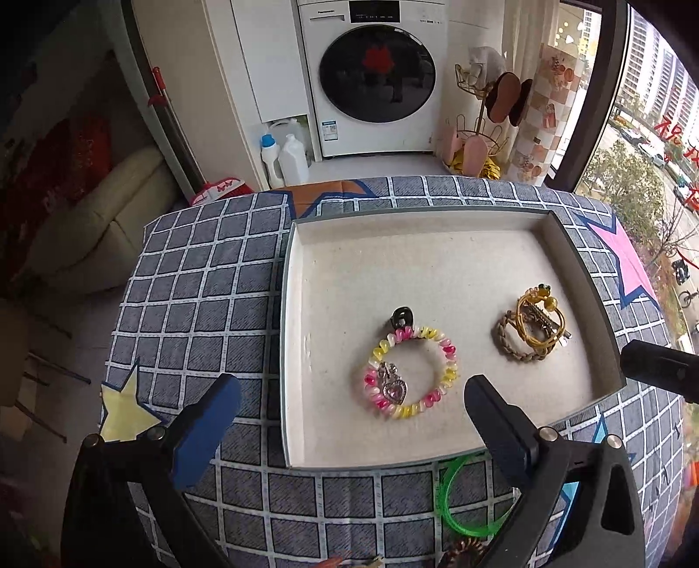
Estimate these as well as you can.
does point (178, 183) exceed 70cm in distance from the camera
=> yes
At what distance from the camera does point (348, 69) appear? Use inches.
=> 32.5in or so.
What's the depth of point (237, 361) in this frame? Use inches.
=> Approximately 8.6in.
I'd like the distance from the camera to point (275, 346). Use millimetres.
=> Roughly 223mm from the viewpoint.
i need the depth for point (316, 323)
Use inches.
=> It's 9.0in away.
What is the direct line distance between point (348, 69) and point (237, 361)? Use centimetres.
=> Approximately 118.3cm.
